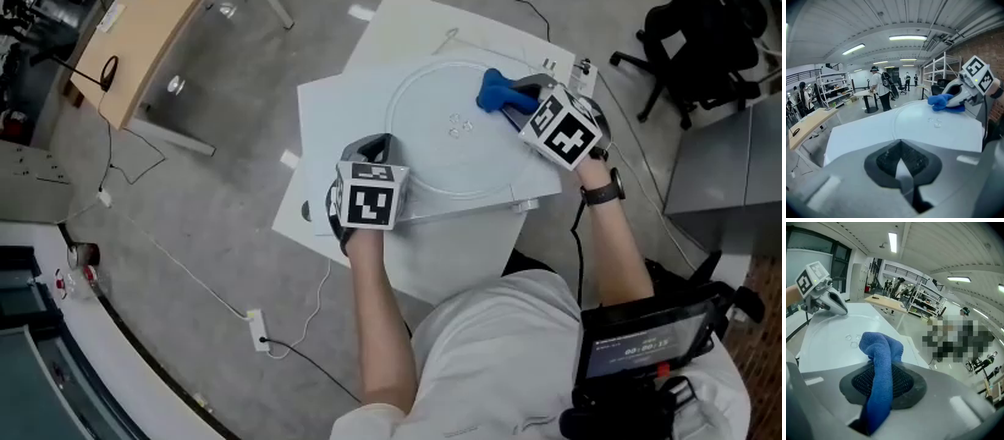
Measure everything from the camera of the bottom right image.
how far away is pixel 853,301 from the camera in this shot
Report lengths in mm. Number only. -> 2571
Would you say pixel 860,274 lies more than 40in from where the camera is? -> Yes
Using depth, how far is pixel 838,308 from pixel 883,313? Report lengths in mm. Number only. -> 2570
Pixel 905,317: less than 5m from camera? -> Yes
